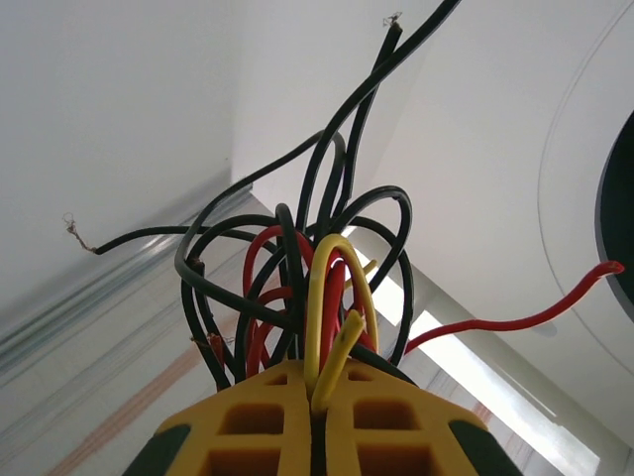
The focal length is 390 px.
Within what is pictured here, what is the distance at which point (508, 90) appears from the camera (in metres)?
0.674

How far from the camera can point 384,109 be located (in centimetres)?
84.3

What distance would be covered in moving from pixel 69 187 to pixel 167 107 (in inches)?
8.98

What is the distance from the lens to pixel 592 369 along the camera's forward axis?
2.892ft

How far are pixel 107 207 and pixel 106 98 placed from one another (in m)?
0.244

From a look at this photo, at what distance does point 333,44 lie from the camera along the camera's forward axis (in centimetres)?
88.0

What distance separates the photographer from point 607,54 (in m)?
0.552

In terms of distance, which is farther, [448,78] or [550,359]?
[550,359]

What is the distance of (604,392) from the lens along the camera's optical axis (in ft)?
2.951

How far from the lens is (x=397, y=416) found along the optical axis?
72 millimetres

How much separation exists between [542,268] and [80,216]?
0.954 meters

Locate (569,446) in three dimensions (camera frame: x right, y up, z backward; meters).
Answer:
(0.641, -0.528, -0.956)

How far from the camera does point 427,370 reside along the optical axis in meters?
1.007

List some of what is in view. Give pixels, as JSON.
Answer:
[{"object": "cables", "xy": [327, 253]}]

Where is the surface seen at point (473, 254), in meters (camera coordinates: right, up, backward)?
(0.391, -0.046, -0.940)

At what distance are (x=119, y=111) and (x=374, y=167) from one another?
0.605 metres

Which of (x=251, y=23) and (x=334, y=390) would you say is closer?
(x=334, y=390)

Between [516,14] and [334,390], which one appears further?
[516,14]
